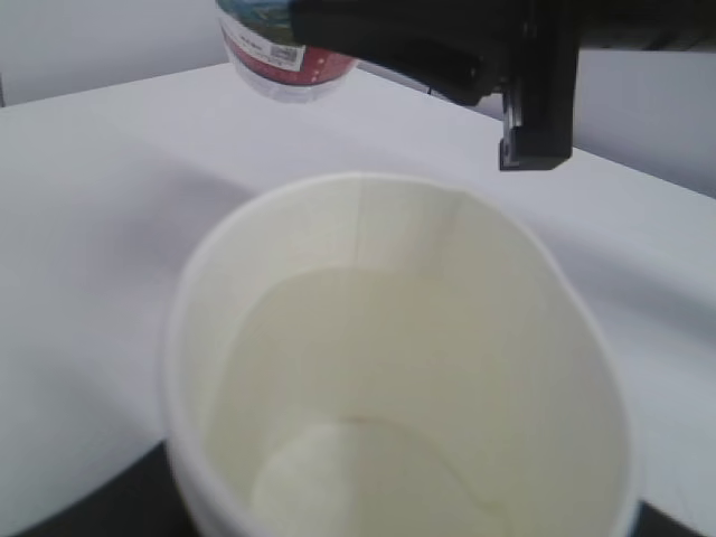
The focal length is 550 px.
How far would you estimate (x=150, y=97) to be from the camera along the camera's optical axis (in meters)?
0.46

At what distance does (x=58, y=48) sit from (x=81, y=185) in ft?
0.51

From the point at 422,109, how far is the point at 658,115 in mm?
239

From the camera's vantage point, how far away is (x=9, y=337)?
226 mm

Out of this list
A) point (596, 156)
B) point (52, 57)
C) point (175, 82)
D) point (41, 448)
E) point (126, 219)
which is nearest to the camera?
point (41, 448)

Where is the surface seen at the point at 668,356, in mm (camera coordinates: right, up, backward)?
(174, -60, -312)

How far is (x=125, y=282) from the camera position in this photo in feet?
0.88

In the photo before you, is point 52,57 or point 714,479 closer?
point 714,479

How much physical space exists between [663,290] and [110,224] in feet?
1.16

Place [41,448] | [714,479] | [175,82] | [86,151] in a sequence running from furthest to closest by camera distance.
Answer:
[175,82] → [86,151] → [714,479] → [41,448]

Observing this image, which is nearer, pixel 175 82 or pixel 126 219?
pixel 126 219

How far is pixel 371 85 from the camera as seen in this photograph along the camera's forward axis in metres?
0.62

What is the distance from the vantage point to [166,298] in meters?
0.27

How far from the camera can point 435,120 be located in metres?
0.58

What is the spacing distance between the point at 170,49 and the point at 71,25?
106mm

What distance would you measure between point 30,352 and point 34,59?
0.911 feet

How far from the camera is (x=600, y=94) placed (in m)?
0.59

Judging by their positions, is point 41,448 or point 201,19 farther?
point 201,19

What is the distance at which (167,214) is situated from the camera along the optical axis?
32.4cm

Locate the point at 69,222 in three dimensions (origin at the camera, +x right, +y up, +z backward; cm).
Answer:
(-15.5, 1.5, -29.8)

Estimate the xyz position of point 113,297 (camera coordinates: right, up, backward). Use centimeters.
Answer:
(-11.4, -2.2, -25.8)

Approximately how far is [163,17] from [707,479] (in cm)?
51.3

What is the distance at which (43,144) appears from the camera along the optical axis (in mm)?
357
